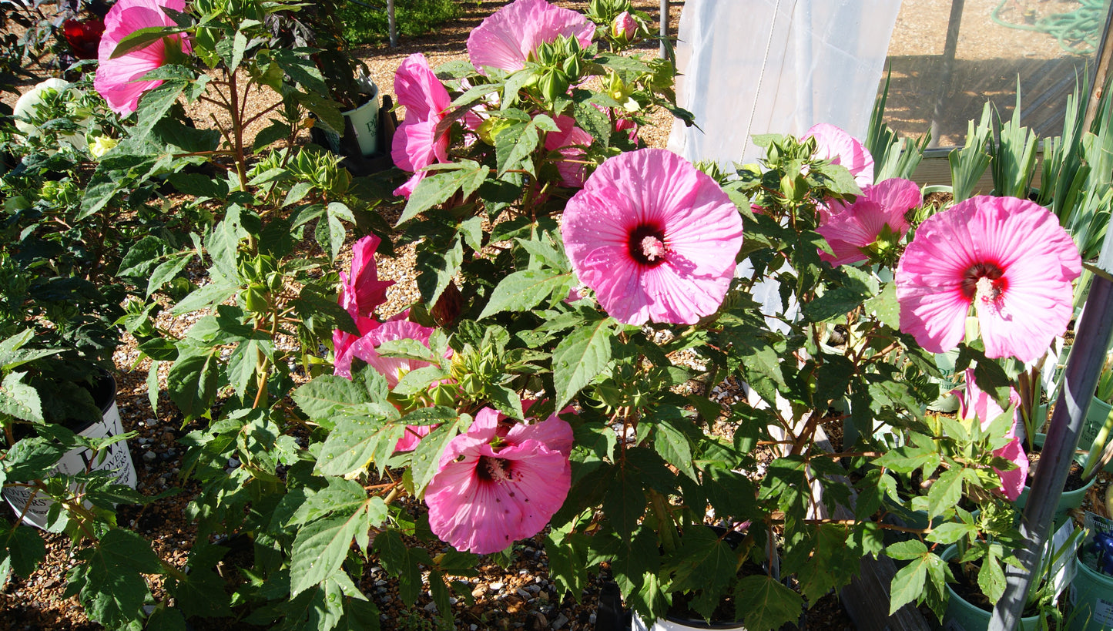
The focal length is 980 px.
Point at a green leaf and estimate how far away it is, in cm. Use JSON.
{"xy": [524, 290], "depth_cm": 108.9}
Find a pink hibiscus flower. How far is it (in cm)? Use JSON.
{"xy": [652, 238], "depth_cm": 106.2}
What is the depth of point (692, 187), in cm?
103.7
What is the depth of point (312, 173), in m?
1.20
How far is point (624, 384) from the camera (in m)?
1.16
